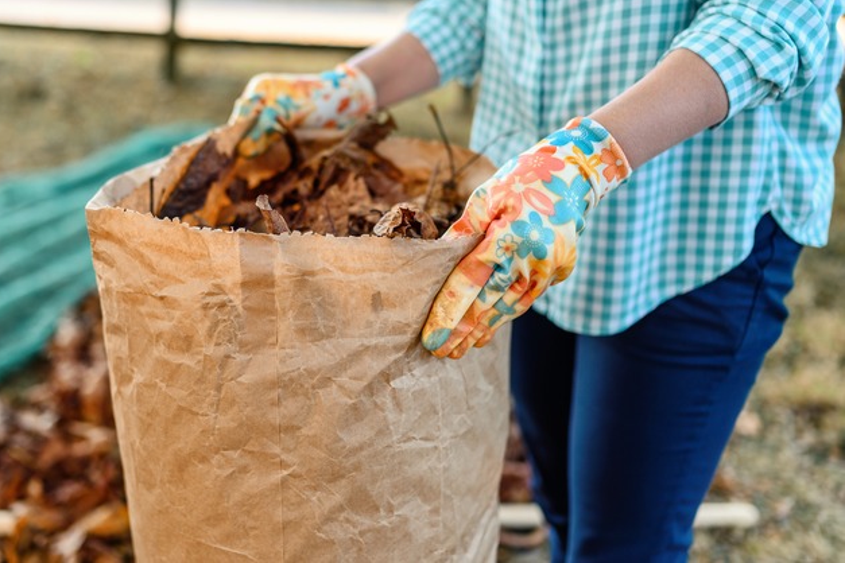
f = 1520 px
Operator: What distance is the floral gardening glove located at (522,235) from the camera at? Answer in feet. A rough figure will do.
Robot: Around 4 feet
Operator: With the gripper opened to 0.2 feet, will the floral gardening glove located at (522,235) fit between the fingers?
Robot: No
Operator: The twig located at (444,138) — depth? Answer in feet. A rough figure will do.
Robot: Around 5 feet
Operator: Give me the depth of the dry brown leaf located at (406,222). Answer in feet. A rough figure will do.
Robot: Around 4 feet
